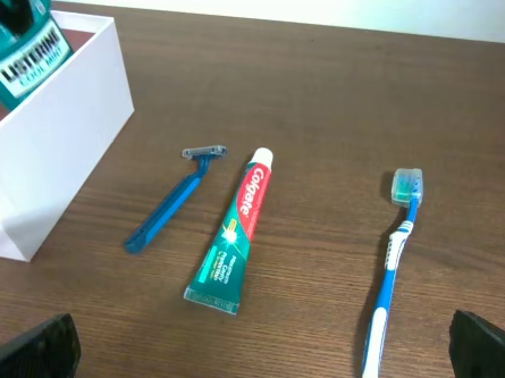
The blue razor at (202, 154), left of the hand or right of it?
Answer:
left
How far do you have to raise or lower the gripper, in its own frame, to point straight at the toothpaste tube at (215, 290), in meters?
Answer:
0.080 meters down
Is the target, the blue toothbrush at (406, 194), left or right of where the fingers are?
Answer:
right
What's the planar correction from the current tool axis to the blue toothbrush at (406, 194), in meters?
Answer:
0.123 meters right, 0.050 meters down
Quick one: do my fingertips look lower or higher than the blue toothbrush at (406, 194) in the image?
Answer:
lower
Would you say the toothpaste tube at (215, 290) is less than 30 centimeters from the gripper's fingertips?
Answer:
yes
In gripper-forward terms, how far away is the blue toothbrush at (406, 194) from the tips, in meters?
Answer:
0.205 meters
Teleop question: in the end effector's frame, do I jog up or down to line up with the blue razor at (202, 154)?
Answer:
down
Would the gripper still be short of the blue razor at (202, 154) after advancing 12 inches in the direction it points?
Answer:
no
